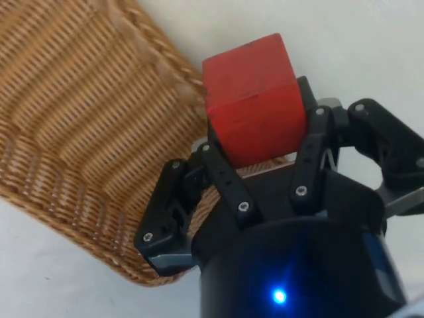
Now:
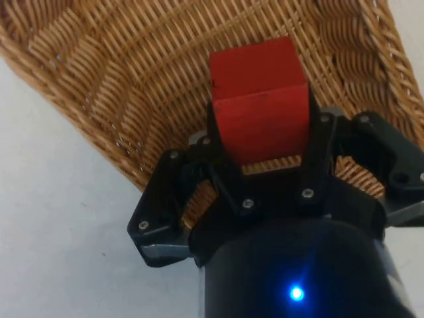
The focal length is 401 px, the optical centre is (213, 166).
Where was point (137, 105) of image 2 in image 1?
[26, 149]
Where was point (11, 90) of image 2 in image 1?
out of view
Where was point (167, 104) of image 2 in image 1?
[55, 144]
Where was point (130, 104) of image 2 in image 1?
[18, 150]
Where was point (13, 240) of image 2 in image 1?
out of view
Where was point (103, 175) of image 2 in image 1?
hidden
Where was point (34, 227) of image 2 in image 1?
out of view
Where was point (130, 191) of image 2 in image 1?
hidden
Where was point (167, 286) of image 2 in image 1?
[112, 301]
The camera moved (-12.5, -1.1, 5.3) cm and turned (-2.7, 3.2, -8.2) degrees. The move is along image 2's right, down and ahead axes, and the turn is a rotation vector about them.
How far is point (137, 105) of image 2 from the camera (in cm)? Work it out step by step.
Same point in image 1: (26, 149)
Lens distortion: small
Corrected for the turn = (26, 149) rotated by (2.7, -3.2, 8.2) degrees = (3, 100)
Parallax in x = 3 - 137 = -134 px
Pixels from centre = 3 - 213 = -210 px
Depth = (focal length · move right - pixels from centre · move ahead) / parallax = (401 · (-12.5) - (-210) · 5.3) / (-134) = (-5012.5 - (-1113)) / (-134) = -3899.5 / (-134) = 29.1 cm
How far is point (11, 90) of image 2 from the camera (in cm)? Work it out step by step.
Same point in image 1: out of view, so can't triangulate
Depth ≈ 30.4 cm
